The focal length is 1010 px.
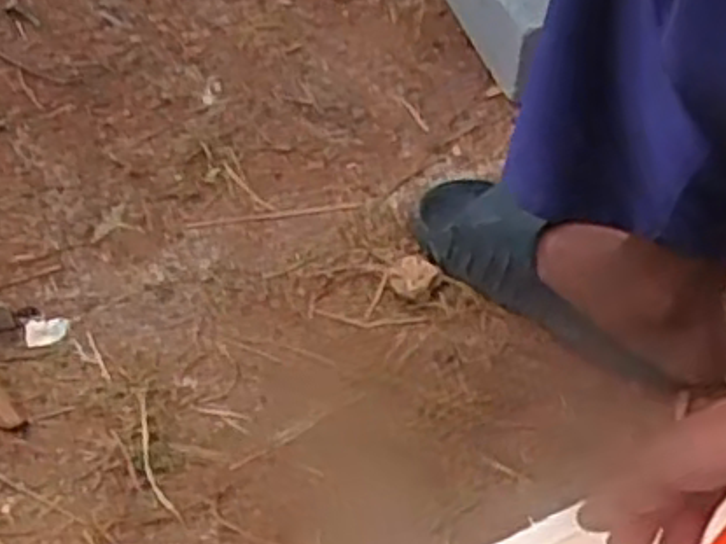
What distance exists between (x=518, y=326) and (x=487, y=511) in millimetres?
174

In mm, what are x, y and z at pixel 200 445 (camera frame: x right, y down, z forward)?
(-124, 132, 760)

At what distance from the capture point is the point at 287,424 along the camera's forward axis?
0.776m

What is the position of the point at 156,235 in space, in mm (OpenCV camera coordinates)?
(-189, -34, 916)

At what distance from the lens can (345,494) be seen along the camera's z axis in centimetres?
73.3

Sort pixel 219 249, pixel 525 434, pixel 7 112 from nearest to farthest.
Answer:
pixel 525 434
pixel 219 249
pixel 7 112

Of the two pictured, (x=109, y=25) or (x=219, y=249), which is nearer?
(x=219, y=249)

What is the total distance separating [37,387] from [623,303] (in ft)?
1.523

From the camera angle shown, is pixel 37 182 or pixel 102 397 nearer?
pixel 102 397

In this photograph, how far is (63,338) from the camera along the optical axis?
2.756 feet

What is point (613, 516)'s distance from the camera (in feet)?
1.142

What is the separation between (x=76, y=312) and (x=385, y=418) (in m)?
0.287

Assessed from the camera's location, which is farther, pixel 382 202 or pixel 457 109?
pixel 457 109

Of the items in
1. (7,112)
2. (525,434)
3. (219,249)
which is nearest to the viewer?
(525,434)

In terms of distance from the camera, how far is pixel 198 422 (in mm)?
774

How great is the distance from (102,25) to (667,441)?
0.919 meters

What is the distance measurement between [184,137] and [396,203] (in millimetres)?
225

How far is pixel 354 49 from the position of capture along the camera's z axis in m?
1.101

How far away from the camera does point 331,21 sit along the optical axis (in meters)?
1.145

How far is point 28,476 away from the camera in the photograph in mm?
738

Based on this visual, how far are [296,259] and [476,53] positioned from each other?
357 millimetres

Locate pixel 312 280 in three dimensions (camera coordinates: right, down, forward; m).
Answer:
(-0.044, 0.008, 0.873)

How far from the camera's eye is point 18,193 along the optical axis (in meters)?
0.942
